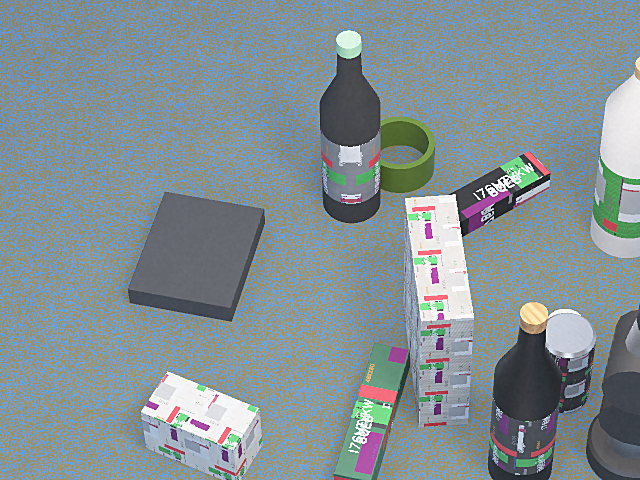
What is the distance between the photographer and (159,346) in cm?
257.7

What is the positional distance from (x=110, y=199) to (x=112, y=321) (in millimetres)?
201

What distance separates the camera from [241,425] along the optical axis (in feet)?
7.892

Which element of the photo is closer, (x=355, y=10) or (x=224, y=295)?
(x=224, y=295)

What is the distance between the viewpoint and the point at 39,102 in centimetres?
284.2

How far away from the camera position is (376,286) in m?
2.628

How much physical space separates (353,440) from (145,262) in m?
0.382

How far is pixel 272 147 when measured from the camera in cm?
278.0

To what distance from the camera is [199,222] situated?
2.662m

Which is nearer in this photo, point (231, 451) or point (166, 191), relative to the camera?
point (231, 451)

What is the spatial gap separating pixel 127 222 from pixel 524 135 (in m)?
0.545

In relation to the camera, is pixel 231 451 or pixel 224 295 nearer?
pixel 231 451

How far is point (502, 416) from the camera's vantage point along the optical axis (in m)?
2.328

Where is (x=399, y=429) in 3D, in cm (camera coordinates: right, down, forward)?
(9.6, 22.8, 249.1)

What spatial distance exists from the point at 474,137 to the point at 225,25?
0.406m

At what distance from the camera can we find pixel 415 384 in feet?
8.167

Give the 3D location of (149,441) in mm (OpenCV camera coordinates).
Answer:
(-203, 240, 2465)
